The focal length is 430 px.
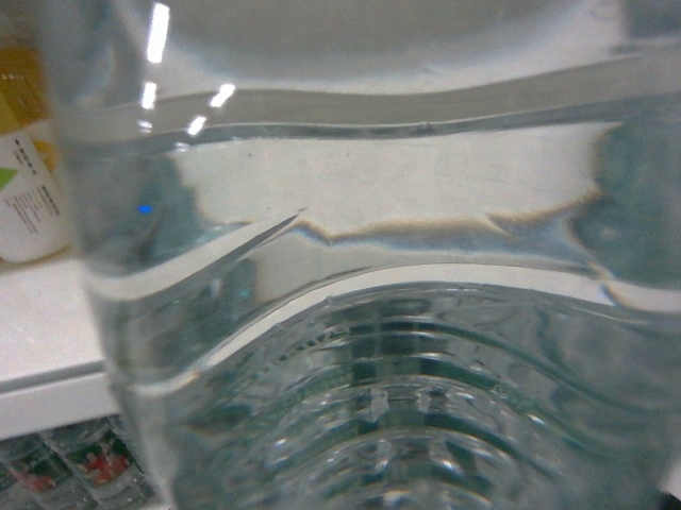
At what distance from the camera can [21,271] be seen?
346 millimetres

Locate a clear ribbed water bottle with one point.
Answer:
[363,319]

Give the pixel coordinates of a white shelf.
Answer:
[44, 373]
